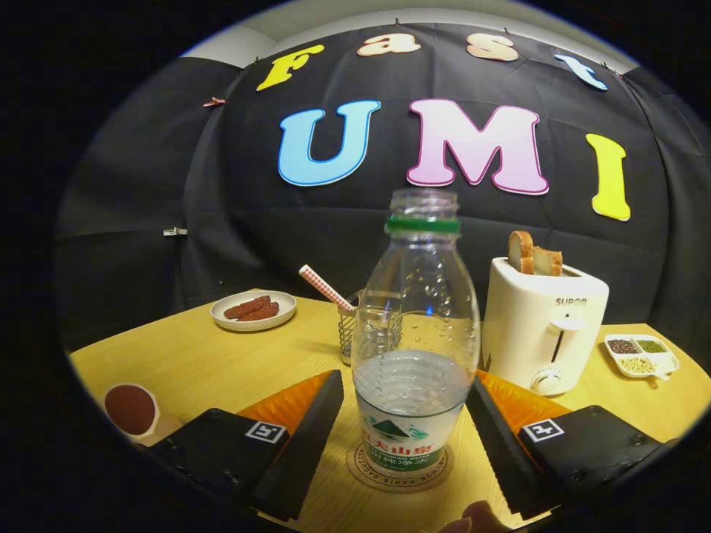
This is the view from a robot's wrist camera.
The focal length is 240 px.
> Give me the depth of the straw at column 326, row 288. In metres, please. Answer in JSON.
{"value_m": 0.295}
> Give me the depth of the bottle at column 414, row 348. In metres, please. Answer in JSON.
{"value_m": 0.090}
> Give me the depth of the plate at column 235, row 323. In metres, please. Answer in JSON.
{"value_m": 0.426}
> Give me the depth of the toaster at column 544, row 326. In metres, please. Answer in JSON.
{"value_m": 0.172}
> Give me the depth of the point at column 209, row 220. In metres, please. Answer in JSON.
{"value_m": 0.874}
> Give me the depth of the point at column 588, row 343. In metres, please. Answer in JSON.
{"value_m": 0.152}
